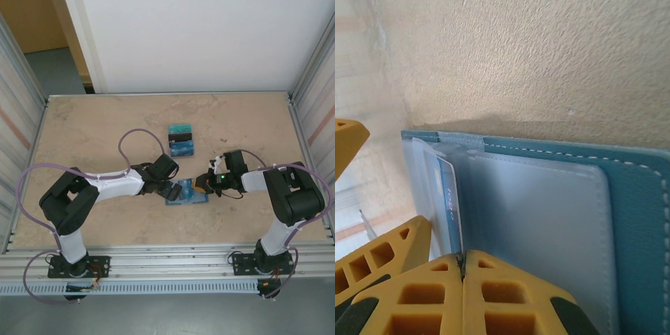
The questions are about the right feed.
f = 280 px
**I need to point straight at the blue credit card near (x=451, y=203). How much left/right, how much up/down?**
0.6 centimetres to the left and 0.3 centimetres up

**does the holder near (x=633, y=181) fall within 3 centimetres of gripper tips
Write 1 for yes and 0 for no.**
0

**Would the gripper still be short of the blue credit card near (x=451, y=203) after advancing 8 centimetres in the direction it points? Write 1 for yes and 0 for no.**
0

